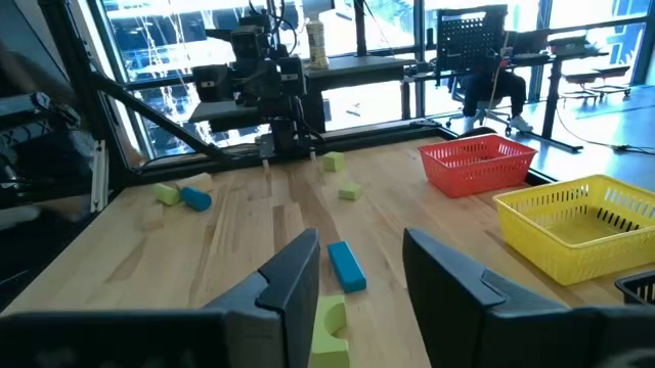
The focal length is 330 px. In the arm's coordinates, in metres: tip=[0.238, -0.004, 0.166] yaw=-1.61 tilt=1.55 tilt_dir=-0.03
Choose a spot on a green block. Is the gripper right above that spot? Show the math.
Green block: at (323, 354)
Going straight down, the gripper lands: below the image
Error right in the image ≈ -0.033 m
Error up in the image ≈ 0.089 m
Image right, in the arm's axes = (cos(yaw), sin(yaw)) = (cos(-1.61), sin(-1.61)) = (-0.039, -0.999)
Image up, in the arm's axes = (-sin(yaw), cos(yaw)) = (0.999, -0.039)
Move = error right * image right + error up * image up = -0.033 * (-0.039, -0.999) + 0.089 * (0.999, -0.039) = (0.090, 0.029) m
New position = tip + move = (0.238, -0.004) + (0.090, 0.029) = (0.328, 0.025) m
Length of the move = sqrt(0.090^2 + 0.029^2) = 0.095 m
Lined up (within 0.02 m)? 0.095 >= 0.02, so no
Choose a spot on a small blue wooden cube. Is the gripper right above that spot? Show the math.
Small blue wooden cube: at (351, 276)
Going straight down, the gripper lands: below the image
Error right in the image ≈ -0.008 m
Error up in the image ≈ 0.192 m
Image right, in the arm's axes = (cos(yaw), sin(yaw)) = (cos(-1.61), sin(-1.61)) = (-0.039, -0.999)
Image up, in the arm's axes = (-sin(yaw), cos(yaw)) = (0.999, -0.039)
Move = error right * image right + error up * image up = -0.008 * (-0.039, -0.999) + 0.192 * (0.999, -0.039) = (0.192, 0.001) m
New position = tip + move = (0.238, -0.004) + (0.192, 0.001) = (0.430, -0.003) m
Length of the move = sqrt(0.192^2 + 0.001^2) = 0.192 m
Lined up (within 0.02 m)? 0.192 >= 0.02, so no
